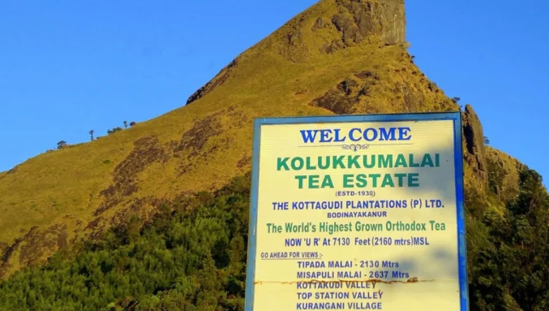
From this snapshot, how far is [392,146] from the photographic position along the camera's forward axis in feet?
24.4

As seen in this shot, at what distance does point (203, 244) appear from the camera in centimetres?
4979

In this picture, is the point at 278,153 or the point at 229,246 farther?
the point at 229,246

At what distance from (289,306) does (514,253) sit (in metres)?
24.9

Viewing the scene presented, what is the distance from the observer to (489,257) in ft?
102

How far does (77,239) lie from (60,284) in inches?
595

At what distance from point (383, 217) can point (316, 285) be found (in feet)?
3.20

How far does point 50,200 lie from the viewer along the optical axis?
73891 millimetres

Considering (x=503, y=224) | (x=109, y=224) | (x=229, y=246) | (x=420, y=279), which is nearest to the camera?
(x=420, y=279)

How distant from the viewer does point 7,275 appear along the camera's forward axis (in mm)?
62461

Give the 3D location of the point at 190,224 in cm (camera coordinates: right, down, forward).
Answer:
(-668, 552, 5659)

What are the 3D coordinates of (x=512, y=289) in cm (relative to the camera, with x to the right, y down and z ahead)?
(1013, 568, 2951)

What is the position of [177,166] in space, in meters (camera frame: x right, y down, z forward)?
(-10.51, 1.17, 77.39)

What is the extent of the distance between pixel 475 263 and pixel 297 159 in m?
27.1

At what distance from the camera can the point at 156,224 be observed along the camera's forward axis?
62.7 metres

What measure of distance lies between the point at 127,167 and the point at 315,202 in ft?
245

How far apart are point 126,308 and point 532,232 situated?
23.9 metres

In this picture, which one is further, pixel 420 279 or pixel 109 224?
pixel 109 224

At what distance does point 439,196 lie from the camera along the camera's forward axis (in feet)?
23.5

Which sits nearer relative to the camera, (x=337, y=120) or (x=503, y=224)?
(x=337, y=120)

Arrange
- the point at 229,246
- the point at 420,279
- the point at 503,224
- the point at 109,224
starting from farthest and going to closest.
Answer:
the point at 109,224
the point at 229,246
the point at 503,224
the point at 420,279

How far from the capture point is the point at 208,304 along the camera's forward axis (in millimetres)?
35195

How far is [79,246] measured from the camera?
213 ft
